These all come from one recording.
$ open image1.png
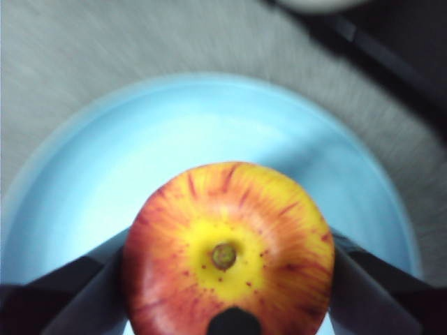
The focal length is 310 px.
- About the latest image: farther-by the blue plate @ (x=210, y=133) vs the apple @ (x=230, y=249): 10.0 centimetres.
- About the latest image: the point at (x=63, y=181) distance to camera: 17.0 centimetres.
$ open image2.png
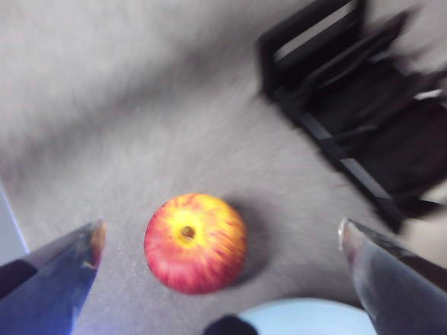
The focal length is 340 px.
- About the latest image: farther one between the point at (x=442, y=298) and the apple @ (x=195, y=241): The apple @ (x=195, y=241).
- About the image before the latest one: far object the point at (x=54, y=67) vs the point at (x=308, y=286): The point at (x=54, y=67).
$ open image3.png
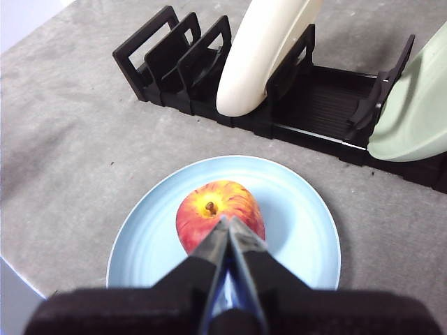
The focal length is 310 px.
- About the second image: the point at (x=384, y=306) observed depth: 8.3 centimetres.
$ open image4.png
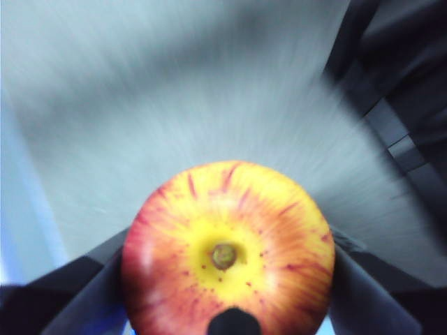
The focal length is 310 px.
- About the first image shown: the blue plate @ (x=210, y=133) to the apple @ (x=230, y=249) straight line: 10.9 centimetres.
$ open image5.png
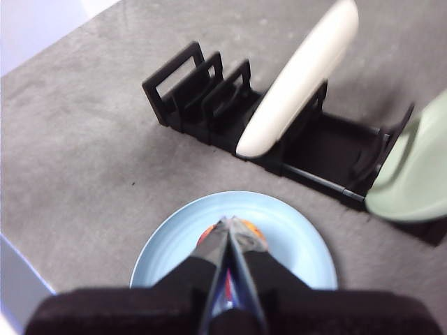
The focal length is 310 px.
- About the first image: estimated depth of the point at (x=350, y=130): 18.9 centimetres.
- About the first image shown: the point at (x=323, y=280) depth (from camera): 8.8 centimetres.
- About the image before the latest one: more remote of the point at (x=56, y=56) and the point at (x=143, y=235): The point at (x=56, y=56).
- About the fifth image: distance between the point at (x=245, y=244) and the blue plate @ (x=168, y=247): 26.8 centimetres.
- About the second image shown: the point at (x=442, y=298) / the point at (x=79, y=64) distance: 39.4 centimetres.
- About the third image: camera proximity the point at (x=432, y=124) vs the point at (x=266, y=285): The point at (x=266, y=285).
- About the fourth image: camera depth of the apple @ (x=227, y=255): 8.5 centimetres.
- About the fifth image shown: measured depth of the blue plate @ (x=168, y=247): 35.4 centimetres.
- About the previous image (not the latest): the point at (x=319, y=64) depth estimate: 26.1 centimetres.
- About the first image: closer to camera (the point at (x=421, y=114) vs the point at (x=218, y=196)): The point at (x=218, y=196).
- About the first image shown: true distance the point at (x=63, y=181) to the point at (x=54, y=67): 7.8 centimetres.
